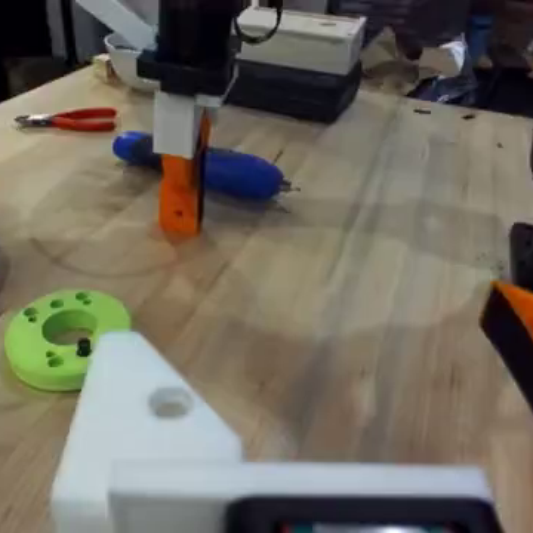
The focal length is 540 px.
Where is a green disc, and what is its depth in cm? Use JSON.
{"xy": [49, 363], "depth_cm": 35.9}
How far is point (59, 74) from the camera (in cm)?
254.0
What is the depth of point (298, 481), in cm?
10.3
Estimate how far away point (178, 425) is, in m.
0.128
